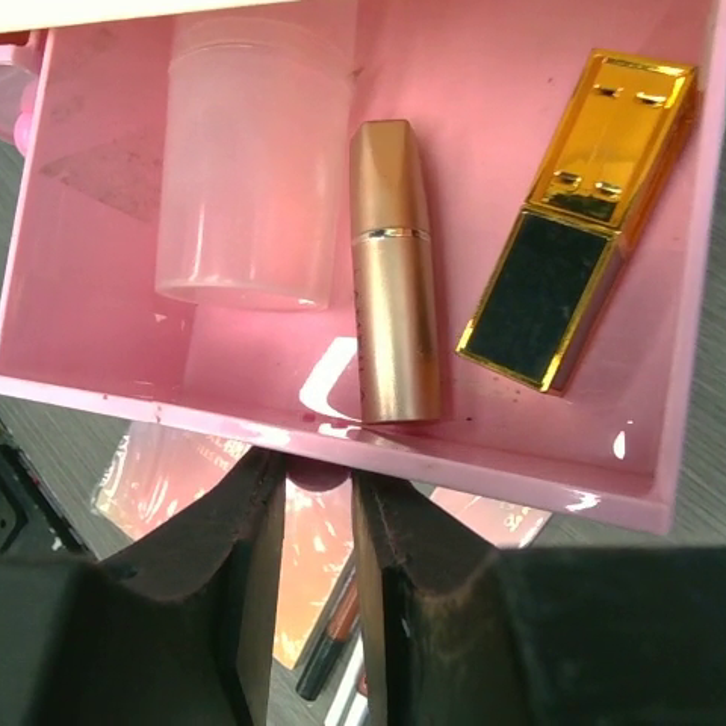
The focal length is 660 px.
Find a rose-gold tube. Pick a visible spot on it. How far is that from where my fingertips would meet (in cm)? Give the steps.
Where the fingertips would meet: pixel (315, 450), depth ≈ 14.9 cm
Rose-gold tube: pixel (397, 328), depth ≈ 15.7 cm
Forward = object depth - fingertip depth = 15.7 - 14.9 = 0.8 cm
Right of the fingertips ≈ 1.9 cm
Down from the fingertips ≈ -2.8 cm
Distance = √(forward² + right² + down²) = √(0.8² + 1.9² + (-2.8)²) = 3.5 cm
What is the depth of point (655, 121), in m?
0.139
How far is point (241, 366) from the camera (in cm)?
19.2
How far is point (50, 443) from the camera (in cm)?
47.3
